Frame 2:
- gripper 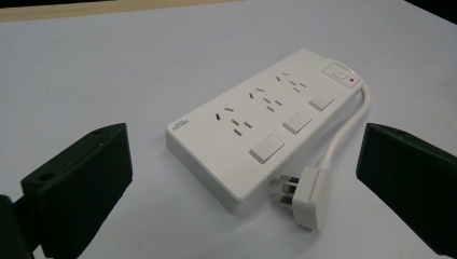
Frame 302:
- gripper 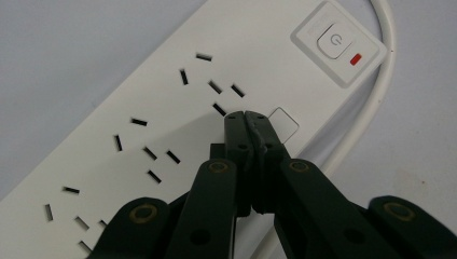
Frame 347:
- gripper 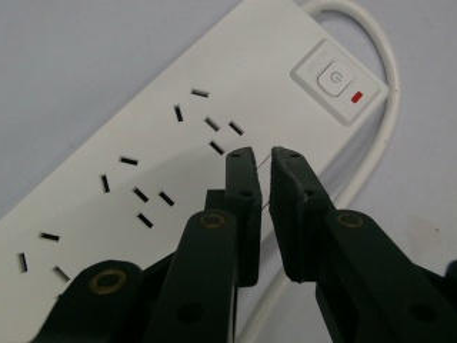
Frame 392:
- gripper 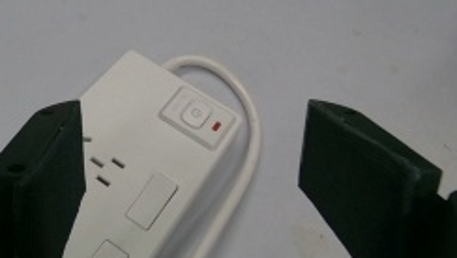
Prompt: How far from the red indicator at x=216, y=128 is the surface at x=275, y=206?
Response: roughly 2.3 inches

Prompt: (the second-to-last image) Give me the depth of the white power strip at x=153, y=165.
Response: Maybe 5.3 inches.

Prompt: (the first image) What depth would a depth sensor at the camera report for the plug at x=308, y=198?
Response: I'd say 6.1 inches.

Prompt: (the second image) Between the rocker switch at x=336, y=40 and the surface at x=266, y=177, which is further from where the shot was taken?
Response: It would be the rocker switch at x=336, y=40.

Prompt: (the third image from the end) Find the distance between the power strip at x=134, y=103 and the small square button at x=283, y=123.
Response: Around 2.8 inches, point to point.

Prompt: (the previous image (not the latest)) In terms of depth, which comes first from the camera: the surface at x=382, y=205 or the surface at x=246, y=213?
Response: the surface at x=246, y=213

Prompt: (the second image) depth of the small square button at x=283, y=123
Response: Depth: 4.4 inches.

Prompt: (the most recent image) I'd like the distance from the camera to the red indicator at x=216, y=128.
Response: It's about 9.2 inches away.

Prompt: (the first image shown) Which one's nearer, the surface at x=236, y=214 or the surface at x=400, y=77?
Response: The surface at x=236, y=214, it seems.

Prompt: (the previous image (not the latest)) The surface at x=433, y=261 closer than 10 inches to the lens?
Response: Yes.

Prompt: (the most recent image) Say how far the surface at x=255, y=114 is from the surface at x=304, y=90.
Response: It's about 2.0 inches.

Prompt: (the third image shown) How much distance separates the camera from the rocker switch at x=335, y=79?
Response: Its depth is about 5.7 inches.

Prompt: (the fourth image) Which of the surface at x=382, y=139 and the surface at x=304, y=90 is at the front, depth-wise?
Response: Pretty sure it's the surface at x=382, y=139.

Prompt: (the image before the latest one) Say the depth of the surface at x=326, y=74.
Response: It's roughly 5.7 inches from the lens.

